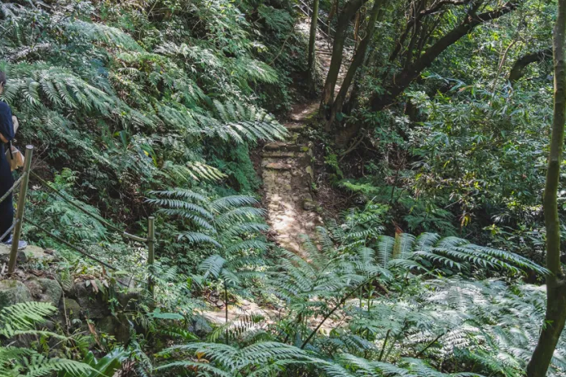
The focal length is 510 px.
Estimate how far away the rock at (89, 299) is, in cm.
373.6
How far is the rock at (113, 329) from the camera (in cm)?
373.2
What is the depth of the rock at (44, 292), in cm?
345.3
